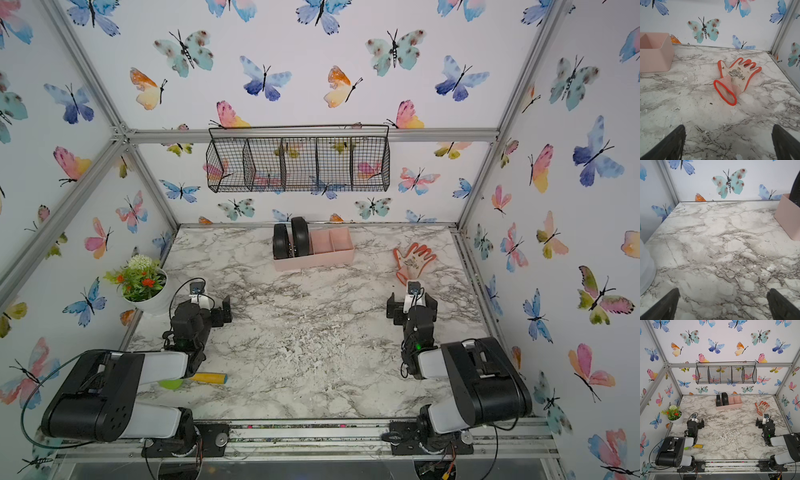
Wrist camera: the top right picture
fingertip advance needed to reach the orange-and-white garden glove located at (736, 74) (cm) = 18.9
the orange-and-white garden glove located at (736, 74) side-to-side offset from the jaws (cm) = right 2.8
